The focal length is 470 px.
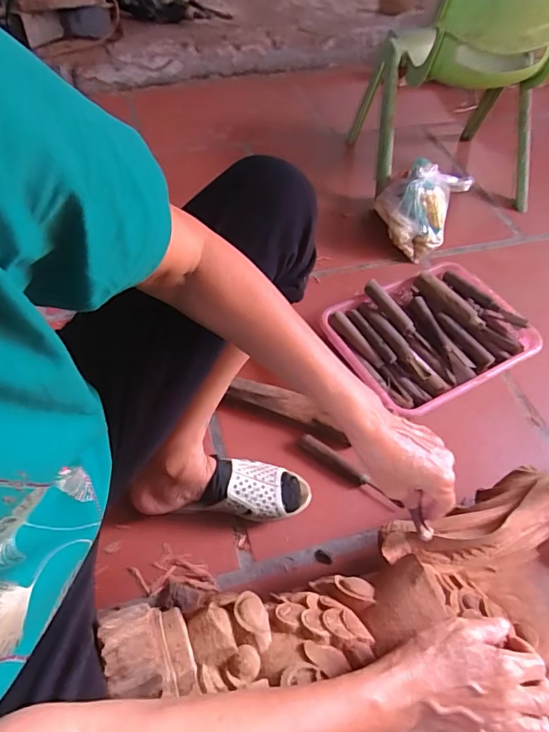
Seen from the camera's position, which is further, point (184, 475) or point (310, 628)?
point (184, 475)

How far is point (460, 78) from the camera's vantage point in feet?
3.185

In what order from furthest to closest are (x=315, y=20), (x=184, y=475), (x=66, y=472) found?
(x=315, y=20), (x=184, y=475), (x=66, y=472)

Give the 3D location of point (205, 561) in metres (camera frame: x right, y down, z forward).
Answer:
(-0.090, 0.256, 0.611)

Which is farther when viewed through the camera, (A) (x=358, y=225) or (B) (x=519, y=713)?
(A) (x=358, y=225)

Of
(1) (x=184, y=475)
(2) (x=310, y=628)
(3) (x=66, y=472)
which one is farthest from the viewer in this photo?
(1) (x=184, y=475)

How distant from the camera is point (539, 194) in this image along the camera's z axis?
1198 mm

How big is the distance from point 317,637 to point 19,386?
0.322 m

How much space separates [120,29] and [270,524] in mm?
1333

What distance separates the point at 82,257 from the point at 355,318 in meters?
0.590

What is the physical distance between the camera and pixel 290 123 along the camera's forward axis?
1313mm

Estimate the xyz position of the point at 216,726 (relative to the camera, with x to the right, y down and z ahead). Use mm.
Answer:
(-34, 211, 273)

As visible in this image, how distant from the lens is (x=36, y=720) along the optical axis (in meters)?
0.246

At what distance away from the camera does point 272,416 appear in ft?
2.394

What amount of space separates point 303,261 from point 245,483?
0.303 meters

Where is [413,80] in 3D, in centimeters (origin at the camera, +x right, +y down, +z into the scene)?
(29.7, -60.7, 99.2)

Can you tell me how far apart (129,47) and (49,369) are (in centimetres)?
136.1

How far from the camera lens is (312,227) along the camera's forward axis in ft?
1.573

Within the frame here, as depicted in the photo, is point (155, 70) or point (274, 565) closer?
point (274, 565)

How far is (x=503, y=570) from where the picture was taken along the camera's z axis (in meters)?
0.492

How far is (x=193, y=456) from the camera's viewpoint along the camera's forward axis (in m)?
0.587

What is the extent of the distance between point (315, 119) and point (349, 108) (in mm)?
284

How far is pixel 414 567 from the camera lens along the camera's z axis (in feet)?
1.499
